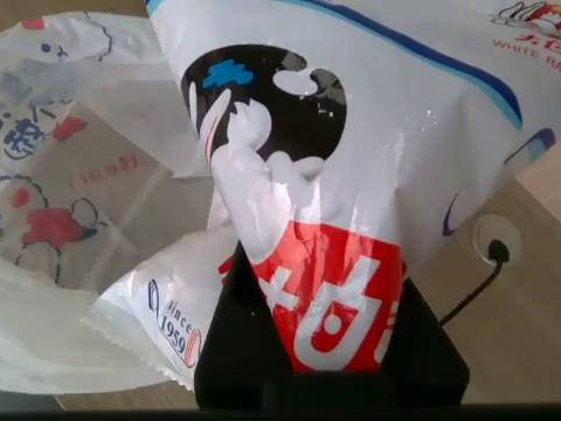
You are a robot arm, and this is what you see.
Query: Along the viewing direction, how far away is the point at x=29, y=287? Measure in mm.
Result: 221 mm
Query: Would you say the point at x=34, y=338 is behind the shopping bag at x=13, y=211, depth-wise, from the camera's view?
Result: no
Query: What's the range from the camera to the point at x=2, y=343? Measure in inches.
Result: 7.7 in
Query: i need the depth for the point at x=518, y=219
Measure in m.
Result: 0.449 m
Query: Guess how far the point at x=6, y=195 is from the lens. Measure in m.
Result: 0.305 m
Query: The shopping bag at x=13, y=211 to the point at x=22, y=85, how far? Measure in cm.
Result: 10.3 cm
